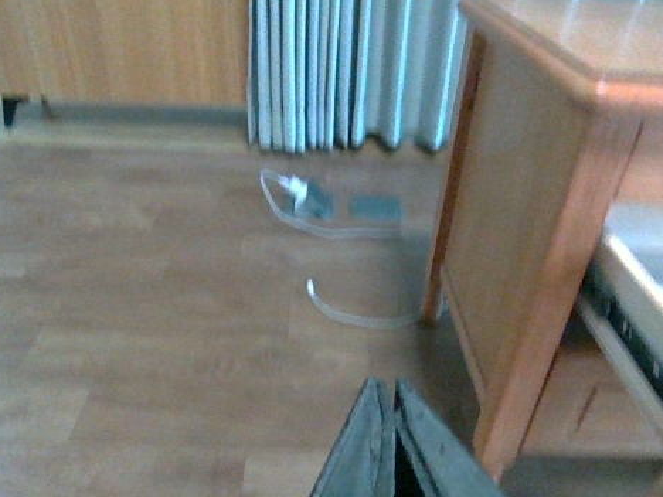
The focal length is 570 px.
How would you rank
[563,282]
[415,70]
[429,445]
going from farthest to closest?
[415,70] → [563,282] → [429,445]

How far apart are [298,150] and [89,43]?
63.8cm

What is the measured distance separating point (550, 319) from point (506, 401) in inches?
4.27

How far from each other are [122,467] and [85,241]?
0.607 metres

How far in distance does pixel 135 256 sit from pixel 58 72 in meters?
0.804

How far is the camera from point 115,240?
3.881 ft

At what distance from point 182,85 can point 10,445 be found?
1.166 metres

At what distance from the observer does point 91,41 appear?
5.151ft

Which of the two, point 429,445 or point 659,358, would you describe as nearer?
point 429,445

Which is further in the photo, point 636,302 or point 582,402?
point 582,402

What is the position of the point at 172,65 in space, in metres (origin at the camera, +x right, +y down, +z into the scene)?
(-0.446, -0.509, 1.607)

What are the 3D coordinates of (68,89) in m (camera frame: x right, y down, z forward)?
(-0.758, -0.456, 1.644)

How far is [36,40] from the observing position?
5.142 feet

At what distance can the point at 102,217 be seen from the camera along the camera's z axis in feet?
4.152

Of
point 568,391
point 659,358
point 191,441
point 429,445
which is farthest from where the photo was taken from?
point 191,441

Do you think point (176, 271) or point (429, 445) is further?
point (176, 271)

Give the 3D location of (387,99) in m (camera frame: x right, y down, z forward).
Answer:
(0.157, -0.418, 1.631)

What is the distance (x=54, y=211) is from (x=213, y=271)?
1.487ft

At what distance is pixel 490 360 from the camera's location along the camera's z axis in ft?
2.014

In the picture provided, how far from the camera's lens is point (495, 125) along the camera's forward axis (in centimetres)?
63.6

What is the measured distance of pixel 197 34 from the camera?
61.47 inches

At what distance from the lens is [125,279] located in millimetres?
1058

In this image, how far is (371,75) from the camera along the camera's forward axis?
1.584 metres
